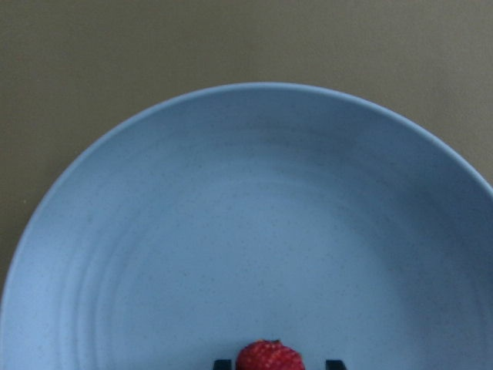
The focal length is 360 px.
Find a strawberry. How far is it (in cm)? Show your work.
Position in the image: (263, 354)
Edge pixels: (238, 354), (300, 354)
Size in the image = 300 − 238 = 62 px
Physical size ≈ 2.8 cm
Depth = focal length × physical size / size in the image = 360 × 2.8 / 62 = 16.3 cm
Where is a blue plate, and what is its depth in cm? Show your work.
Position in the image: (242, 213)
Edge pixels: (246, 84), (246, 343)
Size in the image = 343 − 84 = 259 px
Physical size ≈ 11.6 cm
Depth = focal length × physical size / size in the image = 360 × 11.6 / 259 = 16.1 cm
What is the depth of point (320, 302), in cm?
16.2
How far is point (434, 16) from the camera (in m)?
0.16
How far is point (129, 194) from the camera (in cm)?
16.0
